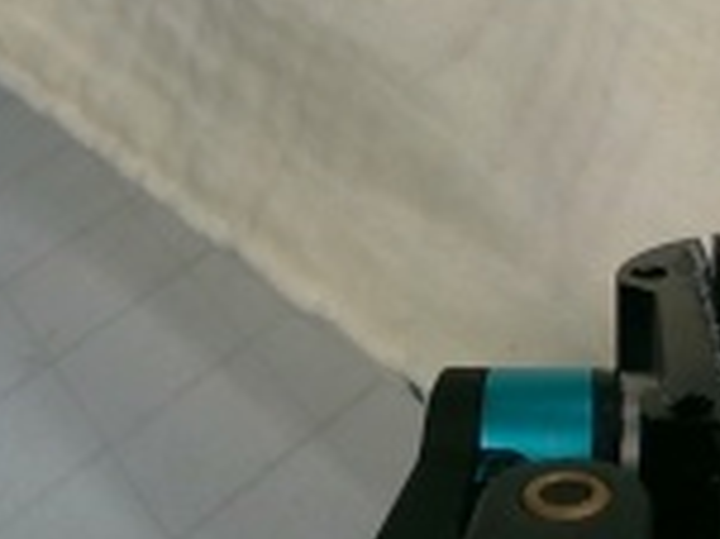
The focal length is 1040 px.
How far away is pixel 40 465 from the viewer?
6.26 inches

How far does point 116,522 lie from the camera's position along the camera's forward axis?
0.150m

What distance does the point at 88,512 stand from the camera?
0.152 metres

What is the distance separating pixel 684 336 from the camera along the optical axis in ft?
0.277

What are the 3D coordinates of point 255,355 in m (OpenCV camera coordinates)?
(-0.014, 0.013, 0.159)

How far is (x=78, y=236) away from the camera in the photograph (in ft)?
0.600

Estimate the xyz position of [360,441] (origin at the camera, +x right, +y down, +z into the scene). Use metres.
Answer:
(0.001, 0.024, 0.146)

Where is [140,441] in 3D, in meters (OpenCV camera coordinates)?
(-0.030, 0.024, 0.156)

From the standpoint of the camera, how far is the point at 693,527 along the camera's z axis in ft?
0.240

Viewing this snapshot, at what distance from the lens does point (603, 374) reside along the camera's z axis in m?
0.086

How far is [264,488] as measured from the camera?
14.6 cm

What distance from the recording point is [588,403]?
0.083 meters
